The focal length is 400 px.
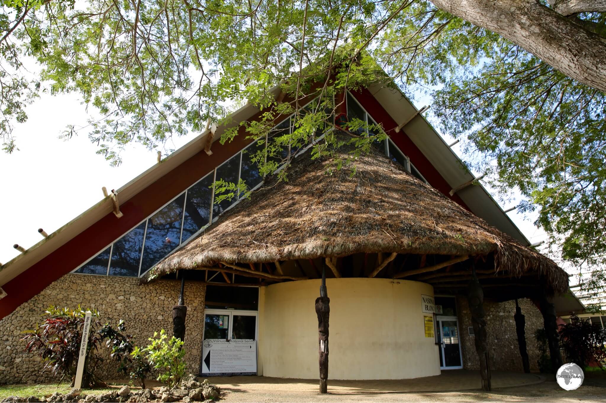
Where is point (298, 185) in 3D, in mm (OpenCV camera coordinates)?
(-111, -391, 9680)

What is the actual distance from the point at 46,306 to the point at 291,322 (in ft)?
17.5

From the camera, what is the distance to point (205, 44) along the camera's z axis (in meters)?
7.41

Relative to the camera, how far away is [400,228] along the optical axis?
6.89 metres

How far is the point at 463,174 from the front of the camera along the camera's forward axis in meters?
13.2

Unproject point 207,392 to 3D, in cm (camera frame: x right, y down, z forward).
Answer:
(-138, 276, 577)

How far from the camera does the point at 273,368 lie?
9.60 meters

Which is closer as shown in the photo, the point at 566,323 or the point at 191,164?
the point at 191,164

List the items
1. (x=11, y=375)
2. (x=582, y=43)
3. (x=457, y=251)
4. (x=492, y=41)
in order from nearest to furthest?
(x=582, y=43) → (x=457, y=251) → (x=11, y=375) → (x=492, y=41)

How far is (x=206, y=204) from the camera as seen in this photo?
1080cm

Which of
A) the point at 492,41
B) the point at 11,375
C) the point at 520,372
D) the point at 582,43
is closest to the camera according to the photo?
the point at 582,43

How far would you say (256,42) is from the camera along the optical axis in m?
7.44

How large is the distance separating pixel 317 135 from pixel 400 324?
251 inches

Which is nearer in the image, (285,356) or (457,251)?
(457,251)

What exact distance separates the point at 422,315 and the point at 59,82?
9.03 meters

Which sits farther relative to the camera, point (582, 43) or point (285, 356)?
point (285, 356)

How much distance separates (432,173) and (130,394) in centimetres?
1120

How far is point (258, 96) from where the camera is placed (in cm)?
656

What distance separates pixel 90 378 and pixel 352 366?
16.6 ft

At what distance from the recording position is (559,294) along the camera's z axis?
8492mm

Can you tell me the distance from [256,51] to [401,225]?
4027mm

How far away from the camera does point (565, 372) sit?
903 centimetres

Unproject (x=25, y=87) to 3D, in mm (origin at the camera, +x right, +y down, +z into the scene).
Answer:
(-4967, -2043, 7148)
